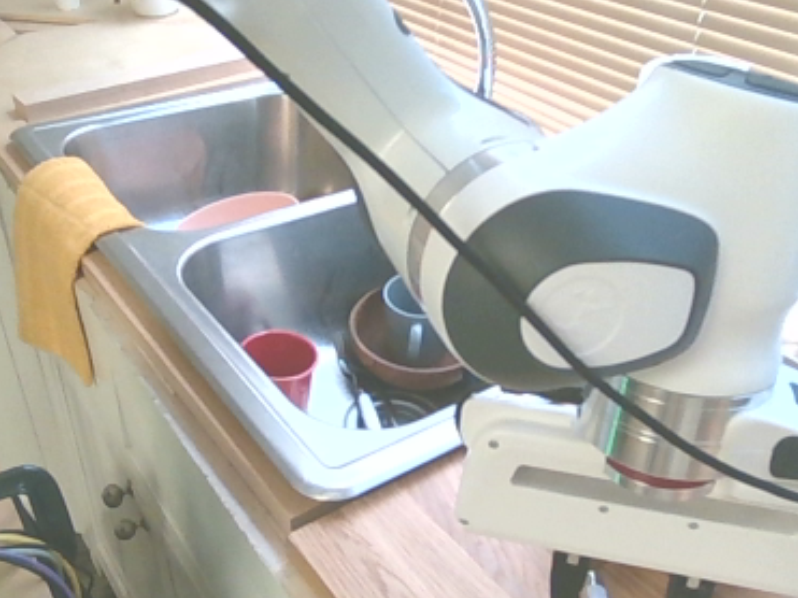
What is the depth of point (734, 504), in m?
0.416
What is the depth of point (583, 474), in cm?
43.4
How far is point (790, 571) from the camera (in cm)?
42.0
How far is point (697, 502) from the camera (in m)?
0.422
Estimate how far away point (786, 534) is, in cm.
41.3
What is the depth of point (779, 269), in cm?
34.1
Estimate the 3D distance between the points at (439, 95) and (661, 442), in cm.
19.0
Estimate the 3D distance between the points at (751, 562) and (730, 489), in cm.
4.9
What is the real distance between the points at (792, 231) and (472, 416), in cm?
18.1
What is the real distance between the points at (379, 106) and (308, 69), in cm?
3.9
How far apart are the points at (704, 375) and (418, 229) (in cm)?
13.9
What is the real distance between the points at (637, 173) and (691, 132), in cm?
2.6
